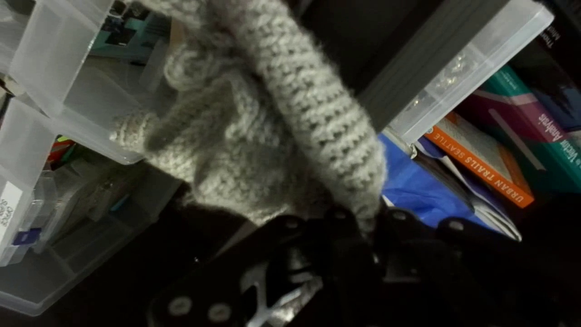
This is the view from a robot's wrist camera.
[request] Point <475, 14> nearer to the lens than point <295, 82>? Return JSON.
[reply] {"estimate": false}
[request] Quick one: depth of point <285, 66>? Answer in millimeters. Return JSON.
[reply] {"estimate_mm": 122}
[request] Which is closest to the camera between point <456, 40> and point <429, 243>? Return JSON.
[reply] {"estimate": "point <429, 243>"}
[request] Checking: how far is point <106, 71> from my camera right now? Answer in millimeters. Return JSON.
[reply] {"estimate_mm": 352}
